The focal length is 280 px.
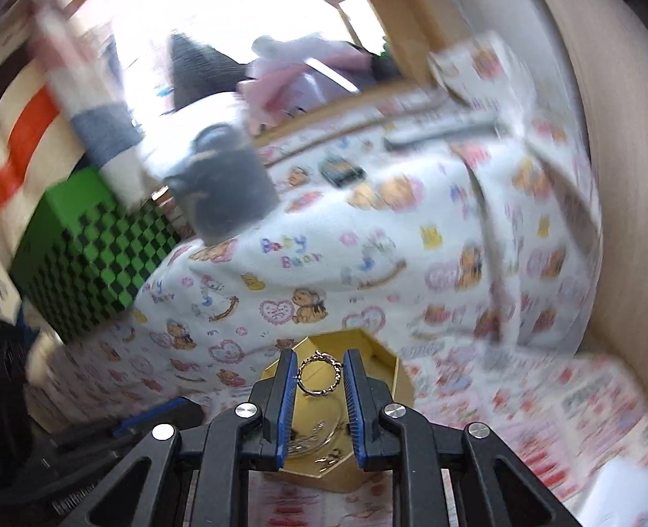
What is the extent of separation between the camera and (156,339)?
23.7 cm

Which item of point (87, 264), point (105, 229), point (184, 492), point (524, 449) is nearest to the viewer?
point (184, 492)

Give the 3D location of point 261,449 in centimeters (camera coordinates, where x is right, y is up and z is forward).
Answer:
(-1.8, -5.2, 6.4)

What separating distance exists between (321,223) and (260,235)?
0.143ft

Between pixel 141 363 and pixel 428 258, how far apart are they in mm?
323

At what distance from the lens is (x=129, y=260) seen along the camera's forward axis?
0.215 m

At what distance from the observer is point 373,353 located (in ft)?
0.735

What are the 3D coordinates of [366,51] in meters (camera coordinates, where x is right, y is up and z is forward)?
(0.058, 0.292, 0.294)

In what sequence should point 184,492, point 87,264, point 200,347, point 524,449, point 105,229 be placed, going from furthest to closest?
point 200,347 → point 105,229 → point 87,264 → point 524,449 → point 184,492

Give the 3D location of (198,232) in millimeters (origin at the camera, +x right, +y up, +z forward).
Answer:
(-104, 27, 212)

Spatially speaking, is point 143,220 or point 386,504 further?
point 143,220

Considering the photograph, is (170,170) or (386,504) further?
(170,170)

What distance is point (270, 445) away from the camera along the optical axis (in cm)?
6.6

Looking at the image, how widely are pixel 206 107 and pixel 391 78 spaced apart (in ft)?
0.830

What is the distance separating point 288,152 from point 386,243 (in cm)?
15.0

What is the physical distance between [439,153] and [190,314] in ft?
0.774

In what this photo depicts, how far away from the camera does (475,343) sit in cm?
20.5

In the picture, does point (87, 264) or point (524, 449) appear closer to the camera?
point (524, 449)

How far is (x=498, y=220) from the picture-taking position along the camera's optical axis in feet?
0.516

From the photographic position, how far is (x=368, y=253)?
0.182m

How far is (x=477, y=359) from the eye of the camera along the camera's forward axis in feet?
0.628

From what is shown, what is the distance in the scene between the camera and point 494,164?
0.487 feet

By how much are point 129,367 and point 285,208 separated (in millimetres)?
278
